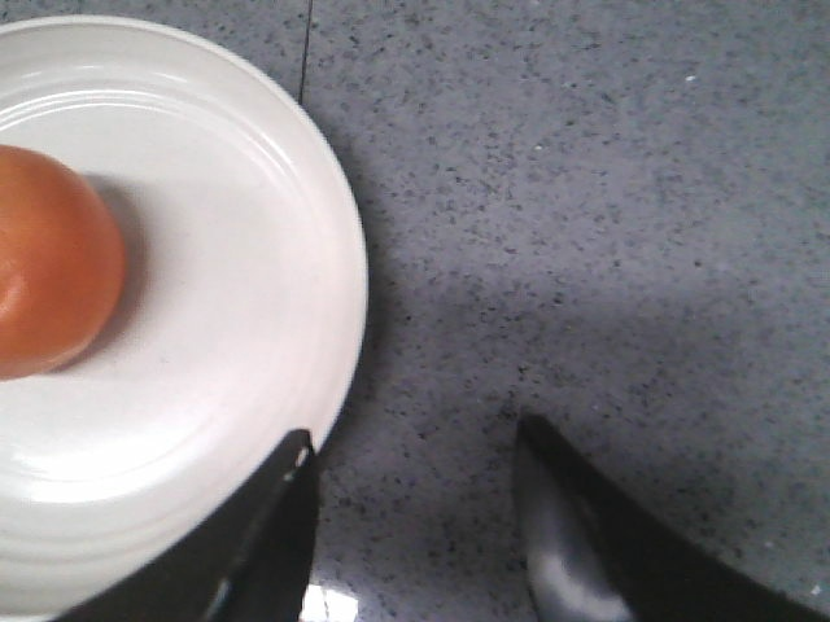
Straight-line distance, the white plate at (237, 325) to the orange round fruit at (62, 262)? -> 6.1 cm
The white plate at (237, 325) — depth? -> 22.9 cm
